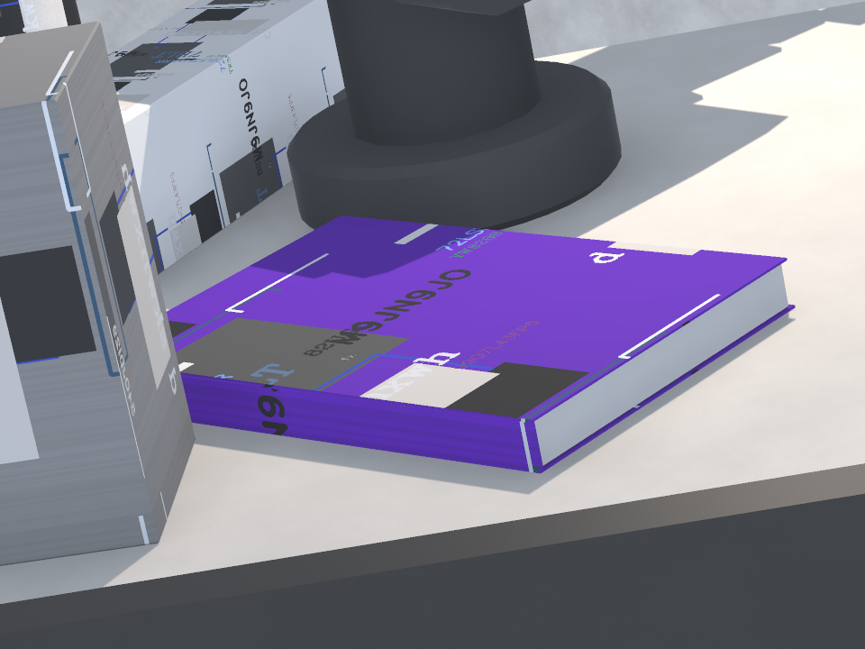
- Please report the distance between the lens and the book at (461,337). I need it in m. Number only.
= 1.49
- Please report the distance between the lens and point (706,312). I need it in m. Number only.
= 1.47
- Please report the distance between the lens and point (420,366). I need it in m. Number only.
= 1.47
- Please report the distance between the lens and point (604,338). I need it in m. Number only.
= 1.46
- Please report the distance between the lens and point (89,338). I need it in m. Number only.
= 1.38
